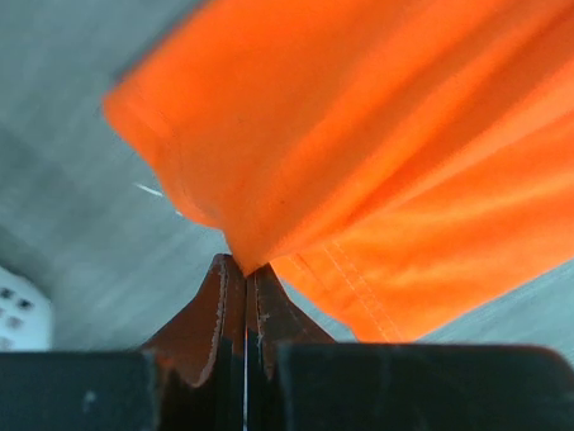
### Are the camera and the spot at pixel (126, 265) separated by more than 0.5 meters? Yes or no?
No.

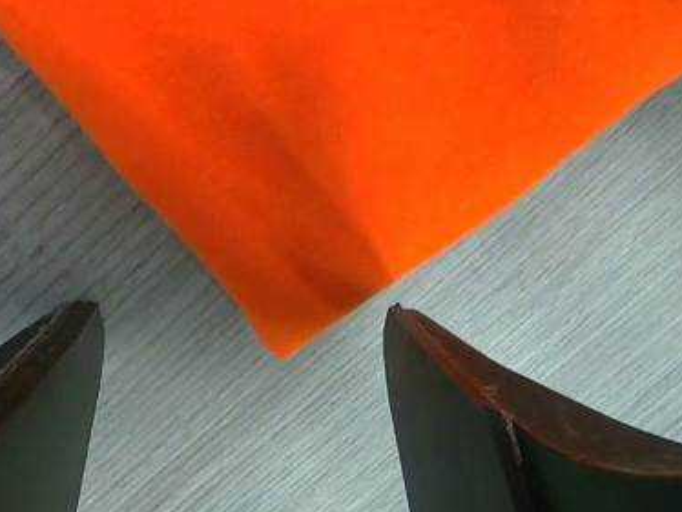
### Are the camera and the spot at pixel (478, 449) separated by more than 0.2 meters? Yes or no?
No.

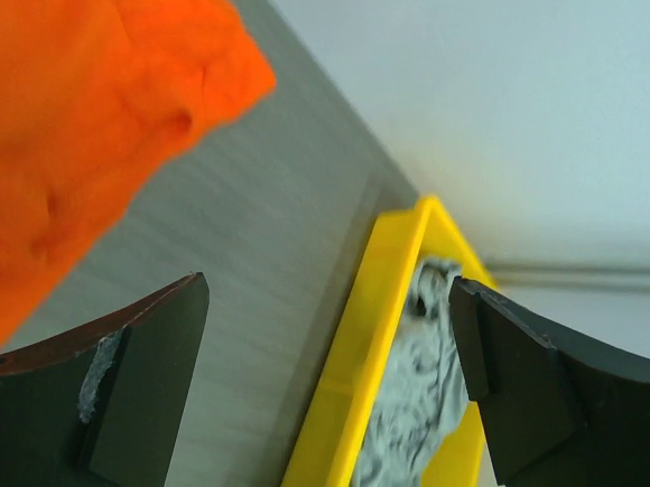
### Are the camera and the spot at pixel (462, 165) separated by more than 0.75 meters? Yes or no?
No.

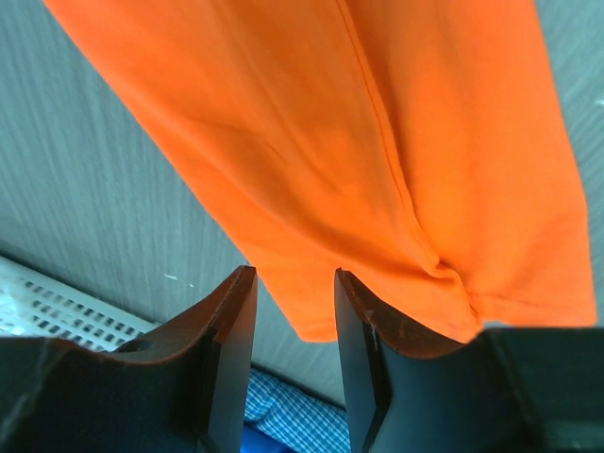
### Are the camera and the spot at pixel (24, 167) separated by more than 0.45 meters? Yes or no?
No.

